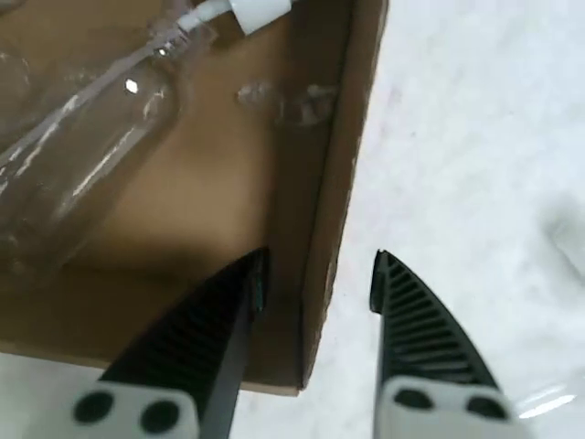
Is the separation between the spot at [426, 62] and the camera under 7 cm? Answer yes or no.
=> no
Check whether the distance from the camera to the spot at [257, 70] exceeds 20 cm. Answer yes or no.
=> no
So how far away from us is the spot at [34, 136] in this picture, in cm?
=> 16.1 cm, roughly.
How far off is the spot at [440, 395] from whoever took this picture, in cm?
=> About 7.7 cm from the camera.
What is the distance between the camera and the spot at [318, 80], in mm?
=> I'd estimate 152 mm.
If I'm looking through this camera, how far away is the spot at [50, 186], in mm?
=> About 167 mm.
